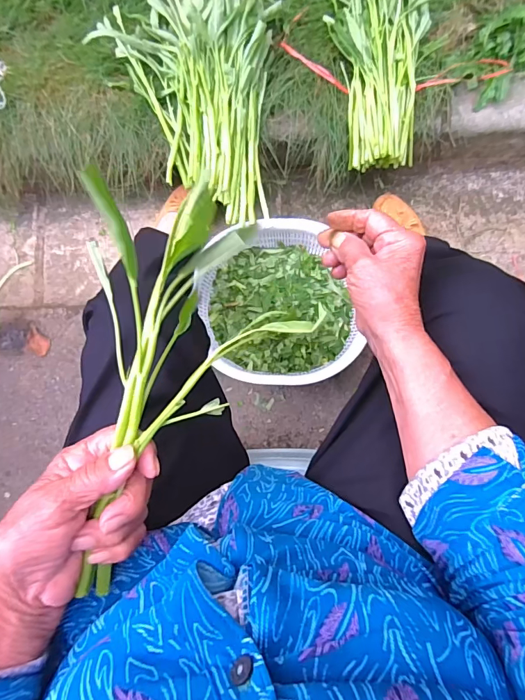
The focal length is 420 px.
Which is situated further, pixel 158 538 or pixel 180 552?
pixel 158 538

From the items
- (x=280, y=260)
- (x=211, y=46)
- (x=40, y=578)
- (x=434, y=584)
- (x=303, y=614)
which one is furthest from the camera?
(x=280, y=260)

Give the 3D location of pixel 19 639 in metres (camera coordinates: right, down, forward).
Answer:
(-0.149, 0.177, 0.273)

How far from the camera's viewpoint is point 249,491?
0.36m

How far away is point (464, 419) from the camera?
312 mm

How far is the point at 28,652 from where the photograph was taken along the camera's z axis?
27.9 cm

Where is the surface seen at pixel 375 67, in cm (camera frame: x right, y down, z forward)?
(17.8, -44.9, 64.2)

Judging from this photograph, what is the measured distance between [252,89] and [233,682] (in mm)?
745

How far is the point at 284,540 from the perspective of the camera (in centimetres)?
29.8

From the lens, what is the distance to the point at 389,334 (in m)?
0.33

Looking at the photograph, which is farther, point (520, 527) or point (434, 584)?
point (434, 584)

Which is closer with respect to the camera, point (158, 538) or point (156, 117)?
point (158, 538)

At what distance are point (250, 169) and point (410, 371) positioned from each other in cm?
51.9

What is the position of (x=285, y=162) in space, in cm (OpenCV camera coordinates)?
(4.1, -33.3, 73.0)

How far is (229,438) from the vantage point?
1.523 feet

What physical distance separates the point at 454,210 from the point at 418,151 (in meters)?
0.16

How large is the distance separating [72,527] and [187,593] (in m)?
0.09

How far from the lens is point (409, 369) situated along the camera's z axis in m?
0.33

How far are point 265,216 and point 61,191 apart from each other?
0.39m

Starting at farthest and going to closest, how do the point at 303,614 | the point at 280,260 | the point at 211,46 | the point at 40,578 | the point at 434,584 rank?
the point at 280,260 → the point at 211,46 → the point at 434,584 → the point at 40,578 → the point at 303,614

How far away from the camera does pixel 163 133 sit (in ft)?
2.31

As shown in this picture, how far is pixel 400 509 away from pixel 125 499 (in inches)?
8.41

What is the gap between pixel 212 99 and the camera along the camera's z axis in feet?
2.20
